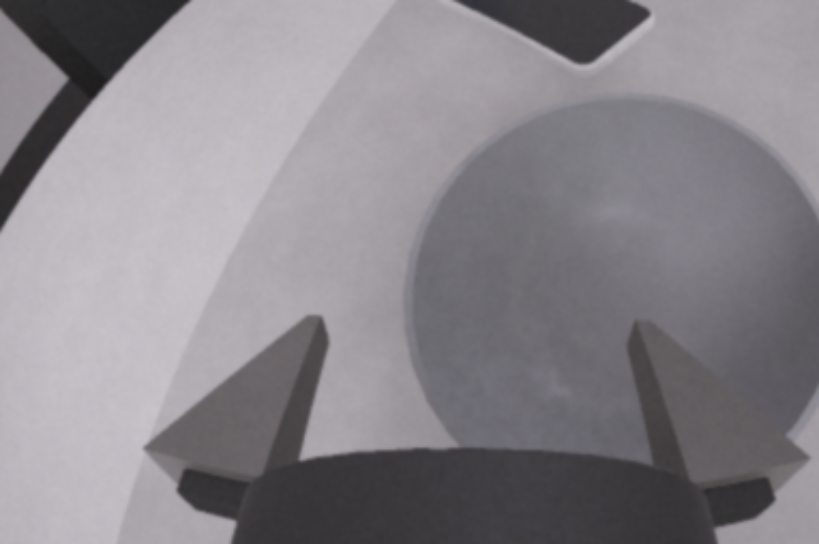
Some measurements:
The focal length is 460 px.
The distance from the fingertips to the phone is twenty-two centimetres.
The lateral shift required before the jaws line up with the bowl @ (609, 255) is five centimetres right.
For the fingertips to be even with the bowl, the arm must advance seven centimetres.
